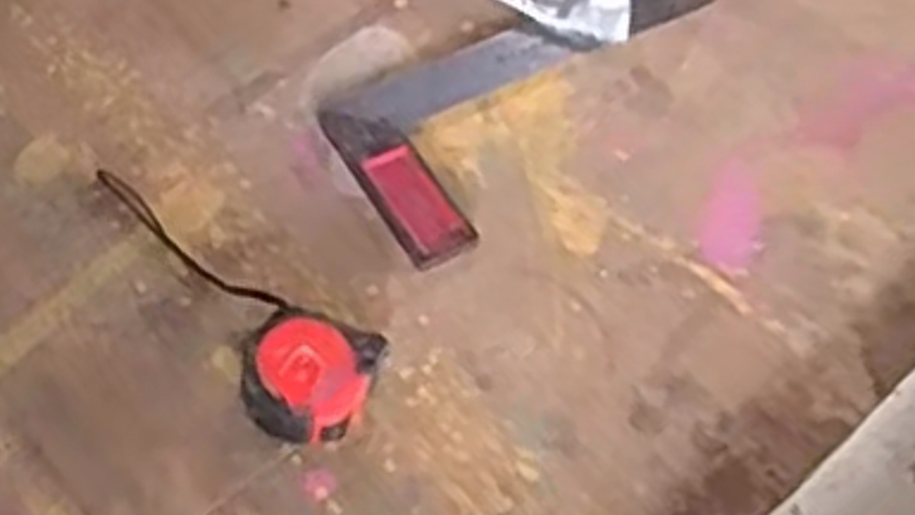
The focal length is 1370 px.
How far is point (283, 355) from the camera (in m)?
0.731
